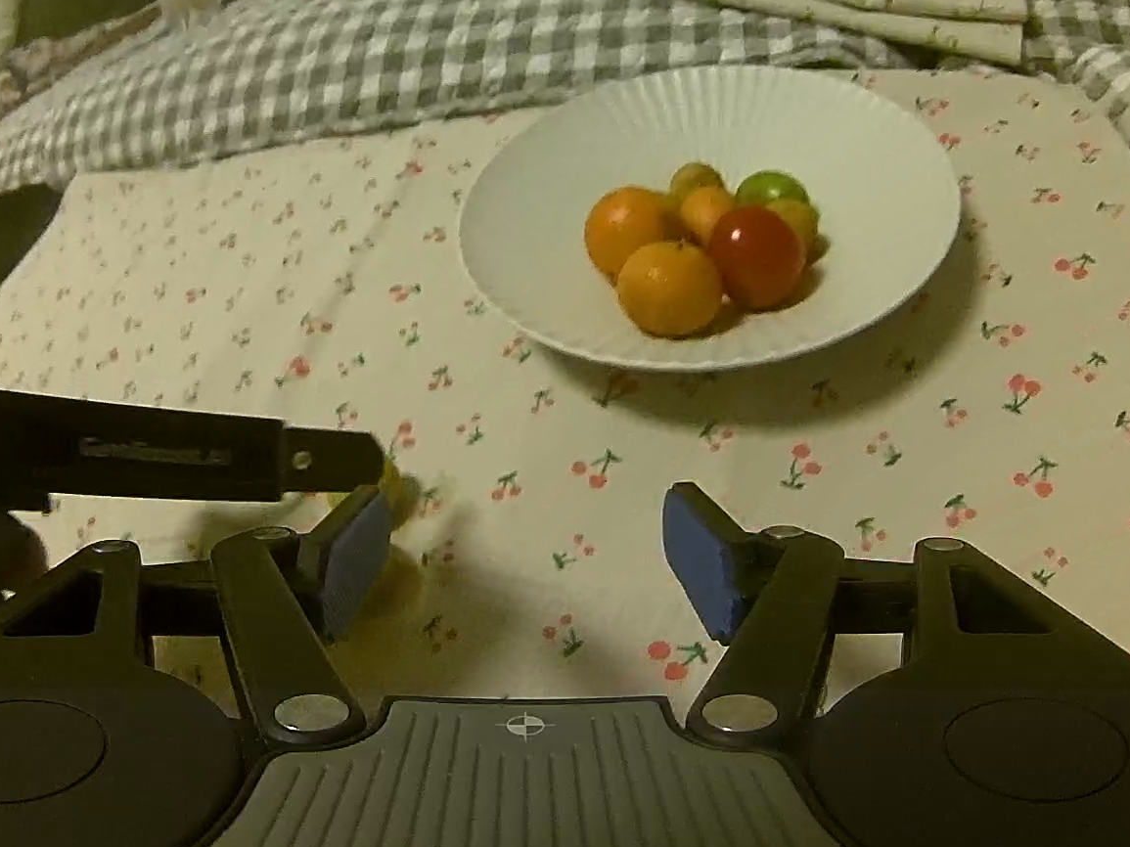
Camera-to-orange located at [670, 286] range?
24.3 cm

How far away does the fruit located at [768, 184] sit from the point where this was shot?
29.8 cm

The orange located at [670, 286] width?
3.7 cm

Which is the more faraway one, the plate or the red tomato?
the plate

